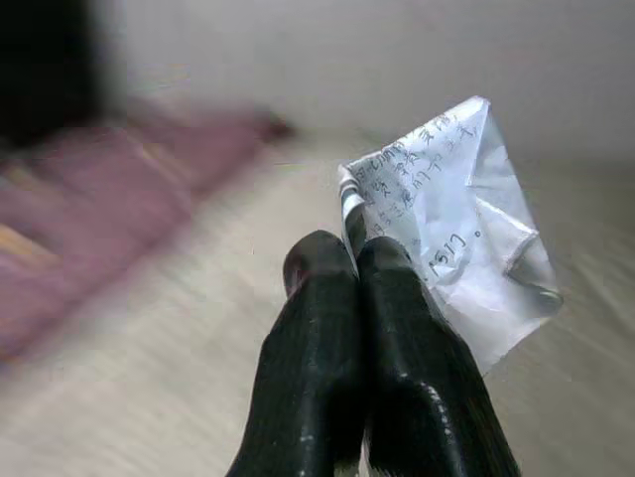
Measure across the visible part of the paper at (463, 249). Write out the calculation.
True size ≈ 6.9 cm
Endpoints: (403, 137), (515, 344)
Size in the image = √((515 - 403)² + (344 - 137)²) = 235 px
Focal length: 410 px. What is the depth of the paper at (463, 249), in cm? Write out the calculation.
Depth = focal length · true size / size in the image = 410 · 6.9 / 235 = 12.0 cm
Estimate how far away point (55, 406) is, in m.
0.483
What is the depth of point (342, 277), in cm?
7.3
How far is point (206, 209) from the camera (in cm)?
86.2
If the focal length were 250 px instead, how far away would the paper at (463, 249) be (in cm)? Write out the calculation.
Depth = focal length · true size / size in the image = 250 · 6.9 / 235 = 7.3 cm
